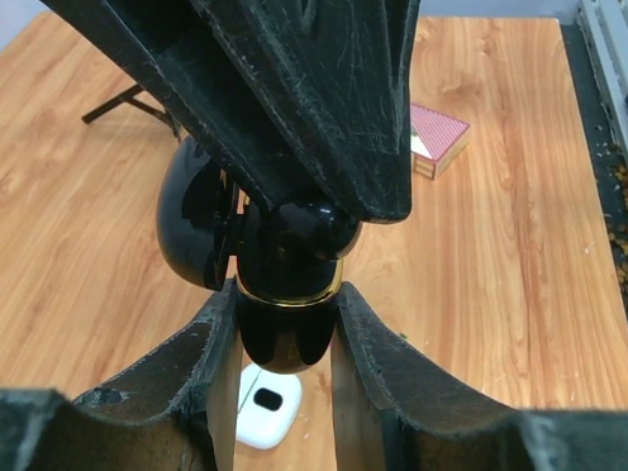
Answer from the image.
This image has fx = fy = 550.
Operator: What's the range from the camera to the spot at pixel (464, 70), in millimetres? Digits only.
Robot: 608
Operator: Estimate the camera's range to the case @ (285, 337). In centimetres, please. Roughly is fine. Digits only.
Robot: 12
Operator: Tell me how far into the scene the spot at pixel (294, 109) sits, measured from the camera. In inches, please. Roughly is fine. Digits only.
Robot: 3
